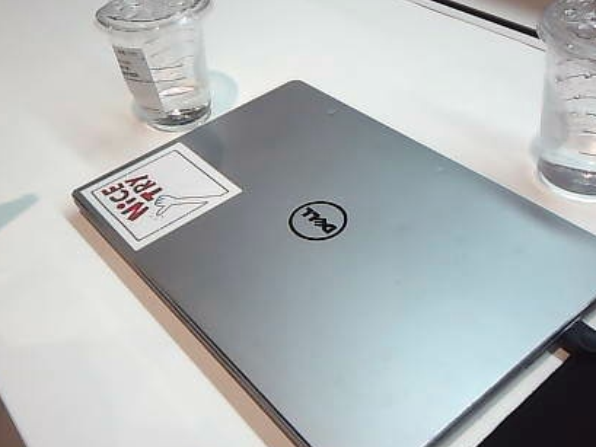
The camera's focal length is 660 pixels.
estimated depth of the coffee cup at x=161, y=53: 53.9 cm
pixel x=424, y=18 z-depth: 72.1 cm
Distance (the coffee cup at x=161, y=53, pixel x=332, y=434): 34.3 cm
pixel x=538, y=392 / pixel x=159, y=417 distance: 20.9 cm
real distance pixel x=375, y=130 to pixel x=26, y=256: 28.4 cm
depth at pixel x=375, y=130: 53.4 cm
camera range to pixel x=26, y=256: 48.1 cm
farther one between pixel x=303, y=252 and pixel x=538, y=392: pixel x=303, y=252
